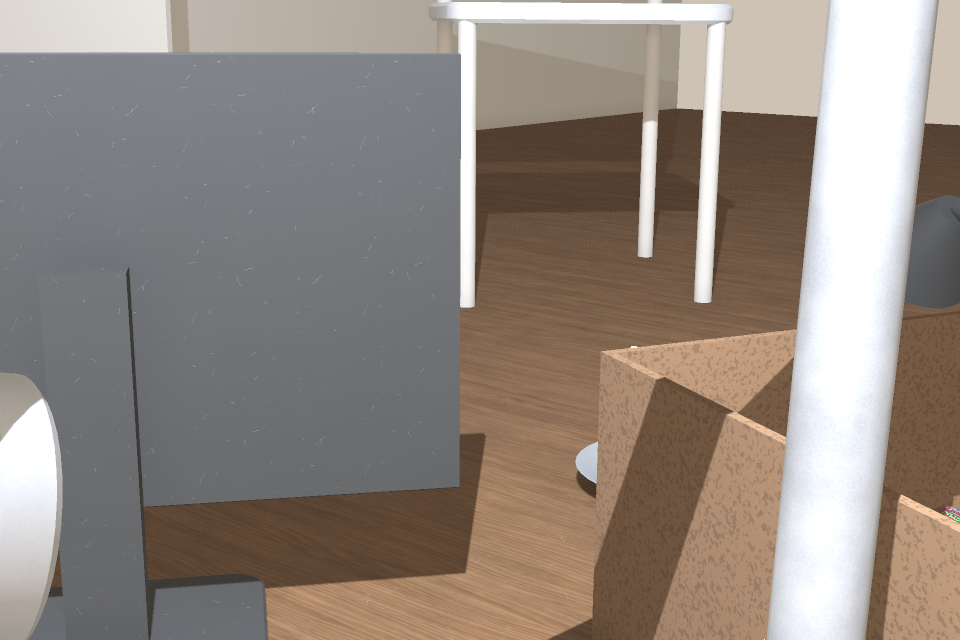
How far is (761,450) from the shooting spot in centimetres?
70.4

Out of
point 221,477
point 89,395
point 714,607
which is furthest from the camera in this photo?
point 221,477

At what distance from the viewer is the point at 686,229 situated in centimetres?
266.4

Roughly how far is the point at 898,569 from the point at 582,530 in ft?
1.717

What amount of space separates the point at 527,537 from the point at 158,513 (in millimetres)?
339

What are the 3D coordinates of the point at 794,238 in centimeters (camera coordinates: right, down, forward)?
(64.3, -16.7, 256.7)

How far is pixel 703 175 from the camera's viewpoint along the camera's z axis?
1.948m

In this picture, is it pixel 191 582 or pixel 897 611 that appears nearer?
pixel 897 611

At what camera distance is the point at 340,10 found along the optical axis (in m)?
4.172

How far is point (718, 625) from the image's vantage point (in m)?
0.761

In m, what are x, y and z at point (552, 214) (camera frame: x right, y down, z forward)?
(0.164, -0.239, 2.847)

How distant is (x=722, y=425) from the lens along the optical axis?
738 mm

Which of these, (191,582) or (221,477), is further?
(191,582)

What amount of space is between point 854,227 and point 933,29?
0.083 m

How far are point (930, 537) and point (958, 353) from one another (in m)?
0.446

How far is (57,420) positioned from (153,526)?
1.011ft

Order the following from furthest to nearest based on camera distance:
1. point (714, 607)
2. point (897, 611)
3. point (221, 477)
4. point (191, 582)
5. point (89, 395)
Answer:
point (191, 582)
point (221, 477)
point (89, 395)
point (714, 607)
point (897, 611)

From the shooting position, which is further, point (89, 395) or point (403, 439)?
point (403, 439)

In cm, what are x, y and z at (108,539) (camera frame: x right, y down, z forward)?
(-25.4, 15.0, 85.9)

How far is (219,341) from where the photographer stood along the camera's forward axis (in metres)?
0.868

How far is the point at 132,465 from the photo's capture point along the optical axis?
2.787 ft

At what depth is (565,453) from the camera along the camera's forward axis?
131.0cm

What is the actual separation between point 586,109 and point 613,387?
4.664 meters
